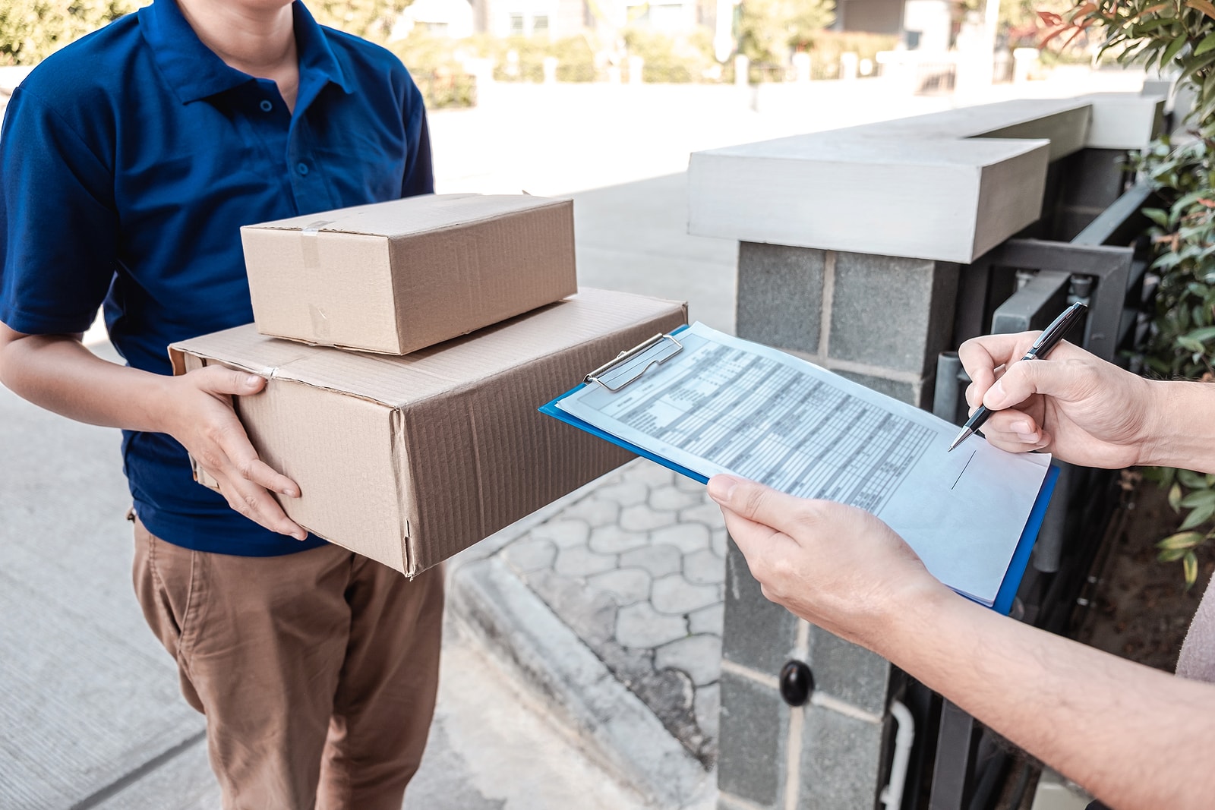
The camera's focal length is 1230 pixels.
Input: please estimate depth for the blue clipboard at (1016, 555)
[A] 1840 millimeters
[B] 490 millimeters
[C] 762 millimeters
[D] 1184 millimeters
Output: [C] 762 millimeters
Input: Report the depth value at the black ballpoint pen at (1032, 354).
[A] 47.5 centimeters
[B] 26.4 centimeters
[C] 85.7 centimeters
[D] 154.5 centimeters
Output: [C] 85.7 centimeters
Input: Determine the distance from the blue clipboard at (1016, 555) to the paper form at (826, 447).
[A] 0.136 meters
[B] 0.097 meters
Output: [A] 0.136 meters
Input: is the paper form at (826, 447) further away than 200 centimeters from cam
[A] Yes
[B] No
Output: [B] No
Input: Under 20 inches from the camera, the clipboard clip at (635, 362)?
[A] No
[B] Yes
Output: [A] No
